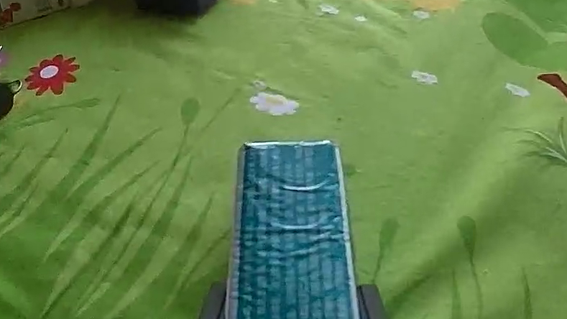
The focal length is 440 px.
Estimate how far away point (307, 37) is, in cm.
22.7
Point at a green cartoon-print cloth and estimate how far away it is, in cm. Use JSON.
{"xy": [433, 59], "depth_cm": 21.6}
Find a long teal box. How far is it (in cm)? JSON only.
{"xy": [293, 253], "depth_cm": 10.8}
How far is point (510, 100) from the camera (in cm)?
19.5
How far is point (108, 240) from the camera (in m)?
0.144
